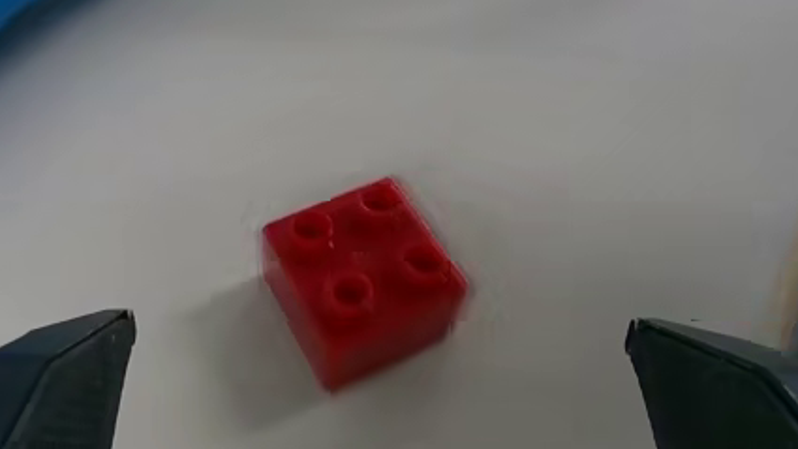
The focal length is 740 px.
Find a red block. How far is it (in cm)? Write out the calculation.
Position in the image: (370, 290)
Endpoints: (327, 201), (405, 358)
Apparent size = √((405 - 327)² + (358 - 201)²) = 175 px
Real size ≈ 3.5 cm
Depth = focal length · real size / apparent size = 740 · 3.5 / 175 = 14.8 cm
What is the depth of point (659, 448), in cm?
9.9
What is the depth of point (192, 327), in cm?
15.5
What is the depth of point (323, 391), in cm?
14.7
